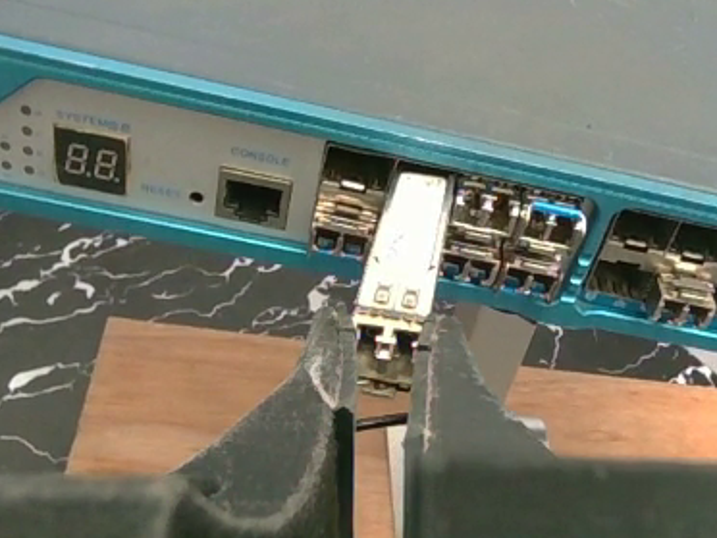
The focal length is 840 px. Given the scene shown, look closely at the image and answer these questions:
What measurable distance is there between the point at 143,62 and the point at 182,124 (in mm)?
15

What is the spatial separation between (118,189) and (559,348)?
0.47 metres

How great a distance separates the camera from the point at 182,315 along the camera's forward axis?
1.820 ft

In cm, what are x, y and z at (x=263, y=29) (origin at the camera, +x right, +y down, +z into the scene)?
(-2.2, -5.6, 19.7)

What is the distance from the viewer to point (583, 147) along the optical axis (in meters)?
0.18

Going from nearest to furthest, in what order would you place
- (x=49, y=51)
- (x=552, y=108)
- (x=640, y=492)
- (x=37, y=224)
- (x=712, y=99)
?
(x=640, y=492) < (x=49, y=51) < (x=552, y=108) < (x=712, y=99) < (x=37, y=224)

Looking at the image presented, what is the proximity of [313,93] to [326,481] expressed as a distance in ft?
0.38

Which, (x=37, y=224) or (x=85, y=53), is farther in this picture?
(x=37, y=224)

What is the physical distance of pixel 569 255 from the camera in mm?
185

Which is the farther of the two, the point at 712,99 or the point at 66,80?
the point at 712,99

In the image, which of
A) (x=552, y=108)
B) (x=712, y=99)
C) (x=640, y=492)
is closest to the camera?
(x=640, y=492)

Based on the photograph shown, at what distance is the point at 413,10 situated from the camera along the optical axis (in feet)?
0.73

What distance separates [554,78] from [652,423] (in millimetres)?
398

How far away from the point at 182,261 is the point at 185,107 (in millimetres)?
429

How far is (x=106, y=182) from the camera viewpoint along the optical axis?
0.19 metres

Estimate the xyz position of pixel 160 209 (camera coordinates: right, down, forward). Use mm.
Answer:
(-44, -14, 195)

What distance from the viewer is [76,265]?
1.866ft

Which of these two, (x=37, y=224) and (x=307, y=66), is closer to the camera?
(x=307, y=66)

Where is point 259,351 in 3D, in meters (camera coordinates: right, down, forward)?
(-0.060, 0.051, 0.528)

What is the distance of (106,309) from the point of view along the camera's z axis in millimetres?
545

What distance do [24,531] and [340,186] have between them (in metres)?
0.15

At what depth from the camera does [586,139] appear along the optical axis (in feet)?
0.61

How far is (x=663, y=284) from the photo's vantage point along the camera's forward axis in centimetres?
18.8
